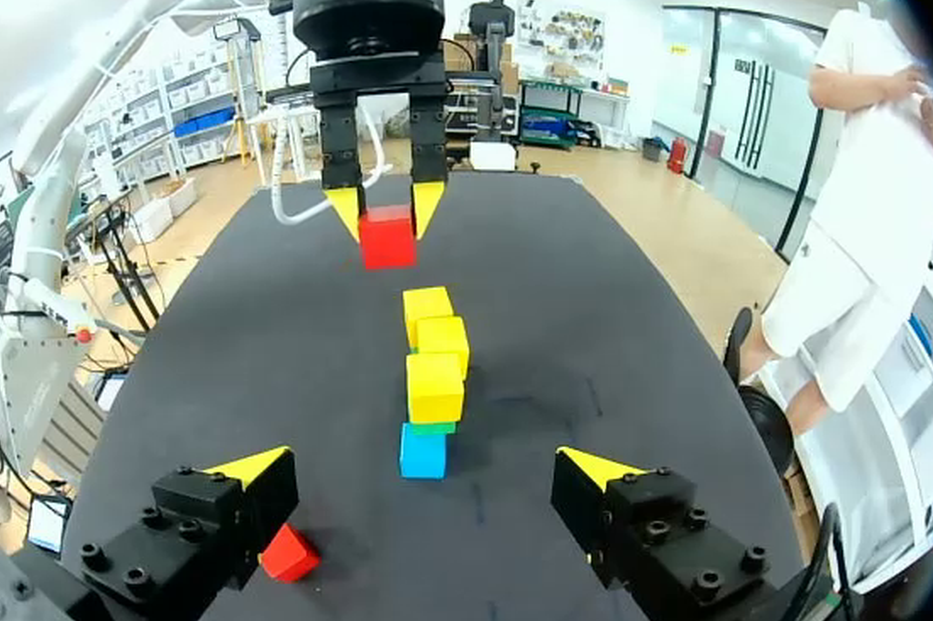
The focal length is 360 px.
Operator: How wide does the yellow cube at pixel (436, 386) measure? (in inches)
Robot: About 1.2 inches
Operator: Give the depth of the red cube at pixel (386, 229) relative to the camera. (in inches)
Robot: About 7.8 inches
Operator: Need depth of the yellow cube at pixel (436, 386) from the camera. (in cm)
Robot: About 19.3 centimetres
